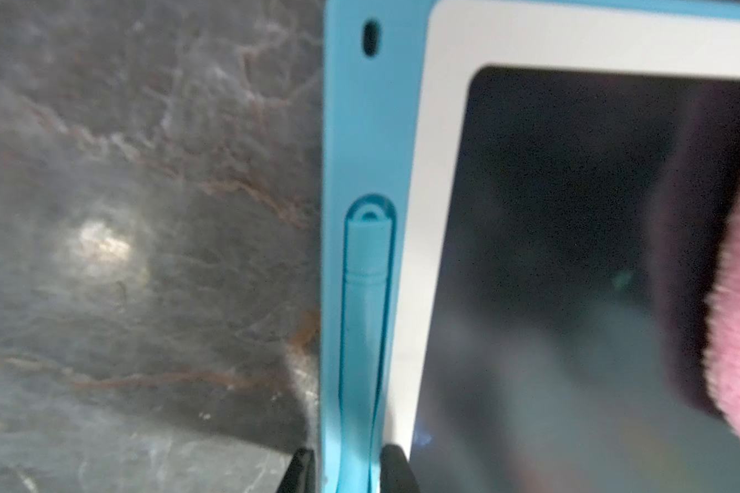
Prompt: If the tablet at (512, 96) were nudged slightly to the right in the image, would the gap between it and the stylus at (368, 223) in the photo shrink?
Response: no

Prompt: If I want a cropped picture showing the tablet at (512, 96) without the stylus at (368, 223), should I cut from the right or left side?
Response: left

